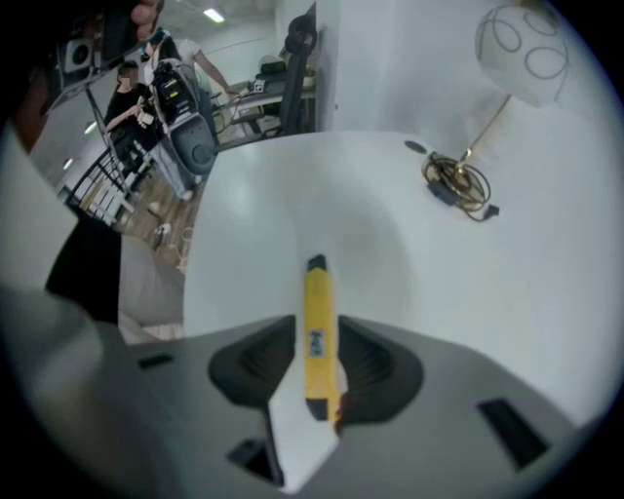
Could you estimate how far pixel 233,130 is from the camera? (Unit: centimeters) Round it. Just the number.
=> 179
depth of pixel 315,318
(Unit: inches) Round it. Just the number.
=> 5
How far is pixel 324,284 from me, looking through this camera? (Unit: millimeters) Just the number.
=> 150
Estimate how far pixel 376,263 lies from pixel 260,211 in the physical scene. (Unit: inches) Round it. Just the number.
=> 7
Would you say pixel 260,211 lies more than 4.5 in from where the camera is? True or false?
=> True.
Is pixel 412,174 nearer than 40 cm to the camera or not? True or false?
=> True.
